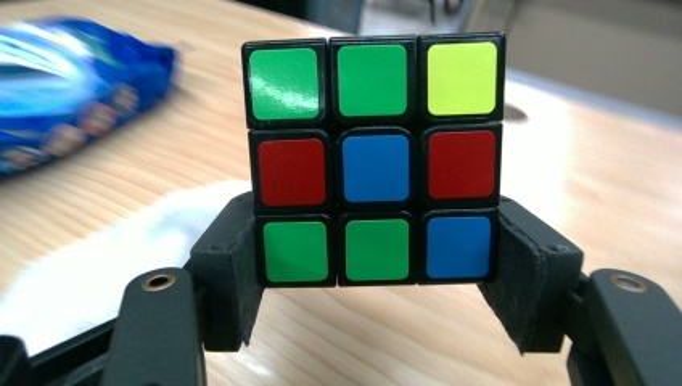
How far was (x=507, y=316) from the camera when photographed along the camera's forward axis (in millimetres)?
79

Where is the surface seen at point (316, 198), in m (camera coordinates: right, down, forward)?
(-0.006, 0.001, 0.082)

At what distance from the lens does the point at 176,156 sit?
0.767 feet

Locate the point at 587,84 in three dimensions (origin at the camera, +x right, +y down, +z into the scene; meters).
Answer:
(0.937, -0.409, 1.309)

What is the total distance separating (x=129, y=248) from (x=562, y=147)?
0.340 meters

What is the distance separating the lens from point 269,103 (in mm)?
78

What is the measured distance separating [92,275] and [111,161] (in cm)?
9.0

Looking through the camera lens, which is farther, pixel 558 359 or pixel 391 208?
pixel 558 359

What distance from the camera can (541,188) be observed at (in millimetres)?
259

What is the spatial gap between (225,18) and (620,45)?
138.0 cm

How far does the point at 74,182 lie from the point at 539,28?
59.36 inches

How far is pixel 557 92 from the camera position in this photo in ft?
4.491

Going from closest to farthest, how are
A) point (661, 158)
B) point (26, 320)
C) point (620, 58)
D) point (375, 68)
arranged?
point (375, 68), point (26, 320), point (661, 158), point (620, 58)

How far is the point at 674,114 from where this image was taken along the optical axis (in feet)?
4.141

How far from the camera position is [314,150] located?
79 millimetres

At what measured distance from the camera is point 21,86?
0.208 meters

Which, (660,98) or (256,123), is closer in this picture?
(256,123)

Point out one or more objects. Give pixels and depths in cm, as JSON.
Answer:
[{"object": "puzzle cube", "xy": [373, 164], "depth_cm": 7.9}]
